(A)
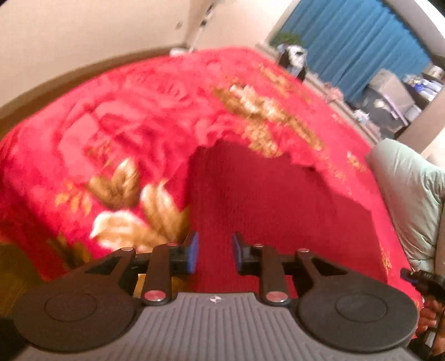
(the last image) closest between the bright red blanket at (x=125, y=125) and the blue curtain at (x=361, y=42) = the bright red blanket
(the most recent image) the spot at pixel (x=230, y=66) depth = 31.7 in
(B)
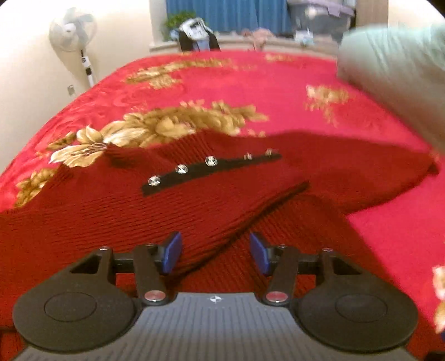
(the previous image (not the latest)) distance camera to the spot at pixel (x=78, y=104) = 12.0 in
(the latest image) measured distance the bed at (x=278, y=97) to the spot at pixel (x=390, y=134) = 12.1 in
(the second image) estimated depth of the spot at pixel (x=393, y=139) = 13.5 in
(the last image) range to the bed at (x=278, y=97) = 18.4 in
